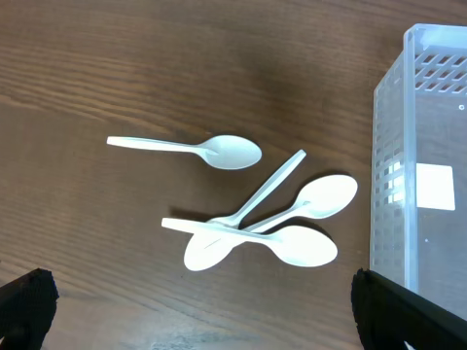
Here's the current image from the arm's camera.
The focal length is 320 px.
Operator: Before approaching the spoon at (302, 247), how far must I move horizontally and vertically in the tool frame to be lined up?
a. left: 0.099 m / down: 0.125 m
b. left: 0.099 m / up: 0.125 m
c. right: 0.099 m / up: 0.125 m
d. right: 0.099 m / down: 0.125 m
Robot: d. right: 0.099 m / down: 0.125 m
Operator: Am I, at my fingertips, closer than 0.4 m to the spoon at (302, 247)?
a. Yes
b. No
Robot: a. Yes
